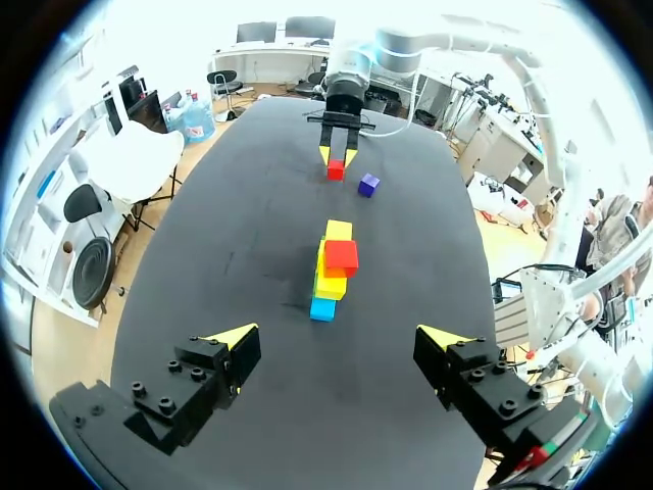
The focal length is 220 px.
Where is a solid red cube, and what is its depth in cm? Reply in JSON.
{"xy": [341, 252], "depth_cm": 21.5}
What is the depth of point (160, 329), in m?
0.232
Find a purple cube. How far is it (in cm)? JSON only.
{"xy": [368, 184], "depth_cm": 39.3}
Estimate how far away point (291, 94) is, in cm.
220.9
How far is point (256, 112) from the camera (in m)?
0.535
